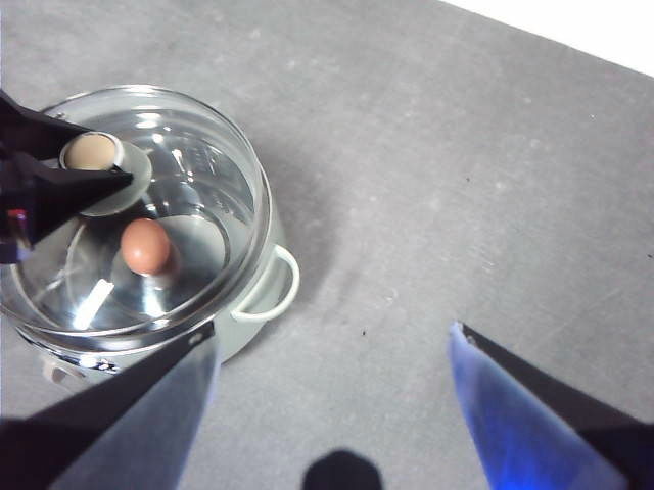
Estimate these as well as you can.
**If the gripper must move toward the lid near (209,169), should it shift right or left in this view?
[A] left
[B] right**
A

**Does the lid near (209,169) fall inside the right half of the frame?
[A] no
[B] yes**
A

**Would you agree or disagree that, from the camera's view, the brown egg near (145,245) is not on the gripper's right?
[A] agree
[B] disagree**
A

